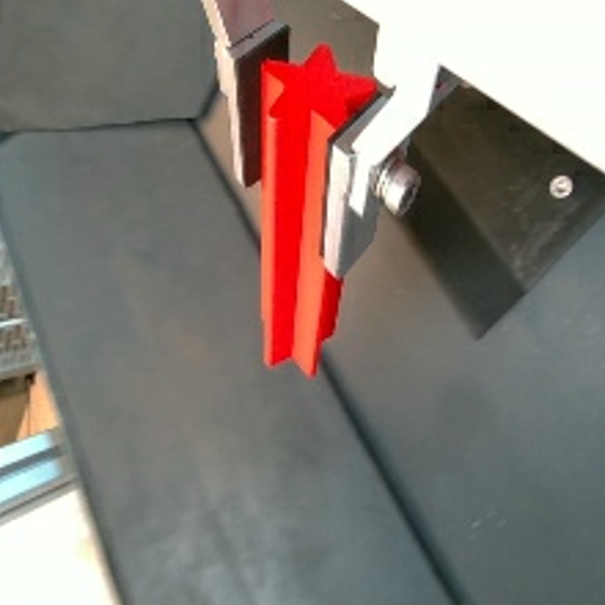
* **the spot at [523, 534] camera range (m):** 0.29
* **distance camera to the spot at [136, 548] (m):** 0.33
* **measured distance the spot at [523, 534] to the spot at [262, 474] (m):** 0.18
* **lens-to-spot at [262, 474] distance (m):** 0.34
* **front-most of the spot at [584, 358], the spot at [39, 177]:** spot at [584, 358]
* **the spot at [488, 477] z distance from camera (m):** 0.30
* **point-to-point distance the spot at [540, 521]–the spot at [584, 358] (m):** 0.08
